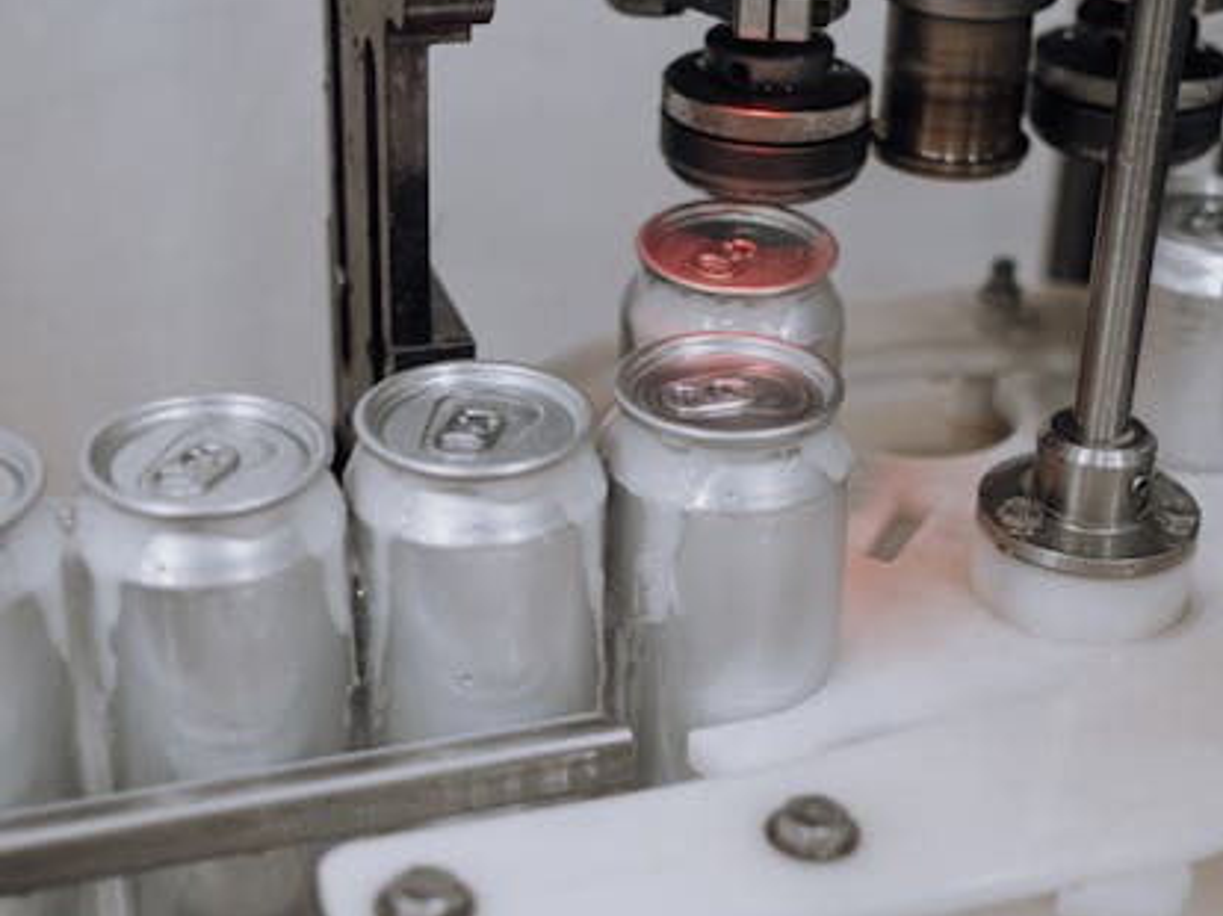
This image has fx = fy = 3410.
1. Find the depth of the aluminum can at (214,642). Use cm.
Roughly 78.7 centimeters
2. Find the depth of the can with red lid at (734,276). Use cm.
Roughly 90.1 centimeters
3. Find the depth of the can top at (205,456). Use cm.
Roughly 81.0 centimeters
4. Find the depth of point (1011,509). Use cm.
Roughly 88.7 centimeters
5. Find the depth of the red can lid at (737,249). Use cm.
Roughly 91.3 centimeters
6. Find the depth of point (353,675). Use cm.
Roughly 83.3 centimeters
